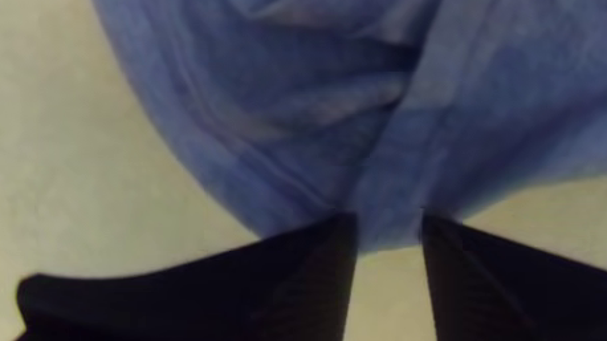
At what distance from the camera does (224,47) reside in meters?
0.12

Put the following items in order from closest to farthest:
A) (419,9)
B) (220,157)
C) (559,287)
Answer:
(559,287) < (419,9) < (220,157)

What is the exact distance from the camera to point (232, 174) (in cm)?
13.7

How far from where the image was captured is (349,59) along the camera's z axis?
118 millimetres

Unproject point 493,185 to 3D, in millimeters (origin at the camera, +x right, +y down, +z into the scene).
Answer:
(58, 5, 132)

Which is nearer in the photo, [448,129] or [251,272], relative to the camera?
[251,272]

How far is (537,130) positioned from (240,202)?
0.09 meters

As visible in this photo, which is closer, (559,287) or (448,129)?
(559,287)

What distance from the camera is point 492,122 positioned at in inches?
4.90

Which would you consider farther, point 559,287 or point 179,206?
point 179,206

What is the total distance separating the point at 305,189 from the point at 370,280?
55mm

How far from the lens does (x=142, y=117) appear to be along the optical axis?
12.8 cm

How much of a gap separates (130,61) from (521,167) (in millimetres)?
118

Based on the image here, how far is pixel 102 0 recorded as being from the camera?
0.11m

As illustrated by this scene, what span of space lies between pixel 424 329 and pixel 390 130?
0.362 feet

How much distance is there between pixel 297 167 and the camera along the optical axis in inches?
5.30

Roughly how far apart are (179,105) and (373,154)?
0.187 feet

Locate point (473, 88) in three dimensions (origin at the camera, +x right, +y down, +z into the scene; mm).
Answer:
(47, -22, 119)

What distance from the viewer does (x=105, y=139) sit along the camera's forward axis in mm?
131

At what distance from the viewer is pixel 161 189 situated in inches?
5.55

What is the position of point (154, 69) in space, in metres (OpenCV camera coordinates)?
(-0.042, -0.026, 0.120)

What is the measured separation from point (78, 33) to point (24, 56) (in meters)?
0.02

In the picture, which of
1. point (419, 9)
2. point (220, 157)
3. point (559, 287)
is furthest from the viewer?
point (220, 157)
